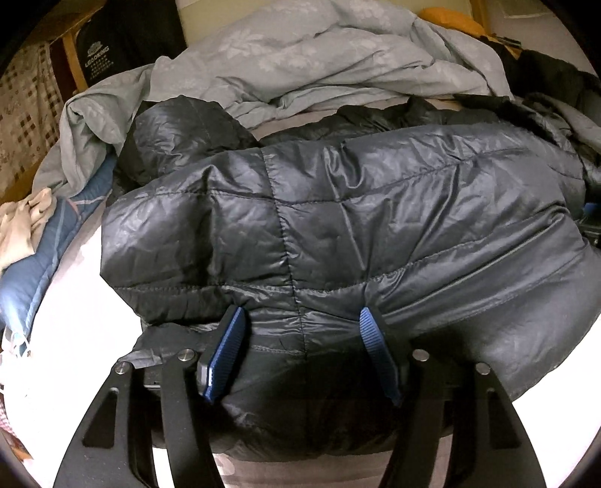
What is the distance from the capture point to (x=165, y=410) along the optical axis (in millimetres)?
46

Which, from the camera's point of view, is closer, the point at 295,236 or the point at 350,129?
the point at 295,236

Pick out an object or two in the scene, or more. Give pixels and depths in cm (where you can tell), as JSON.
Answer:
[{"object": "white bed sheet", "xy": [75, 300]}, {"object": "checked curtain", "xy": [23, 113]}, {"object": "crumpled grey-blue duvet", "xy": [301, 56], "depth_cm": 33.9}]

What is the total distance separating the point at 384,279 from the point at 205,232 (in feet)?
0.308

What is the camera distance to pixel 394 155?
0.108m

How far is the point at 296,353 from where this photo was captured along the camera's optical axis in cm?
10.5

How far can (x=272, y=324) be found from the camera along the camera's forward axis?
11.5 cm

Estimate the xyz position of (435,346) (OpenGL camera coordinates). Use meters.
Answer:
(0.070, -0.049, -0.096)

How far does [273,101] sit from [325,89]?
0.118 metres

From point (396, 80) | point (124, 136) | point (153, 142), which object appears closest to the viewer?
point (153, 142)

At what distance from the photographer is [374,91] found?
38.9 centimetres

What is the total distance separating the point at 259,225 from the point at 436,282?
0.097m

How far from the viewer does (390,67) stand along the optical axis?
33.1cm

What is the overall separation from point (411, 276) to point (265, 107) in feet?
1.468

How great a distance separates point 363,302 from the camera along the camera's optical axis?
114 millimetres

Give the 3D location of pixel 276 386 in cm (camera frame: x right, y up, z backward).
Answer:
(-1.0, -5.9, -8.7)

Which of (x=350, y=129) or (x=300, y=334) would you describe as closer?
(x=300, y=334)

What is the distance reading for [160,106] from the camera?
0.472 ft
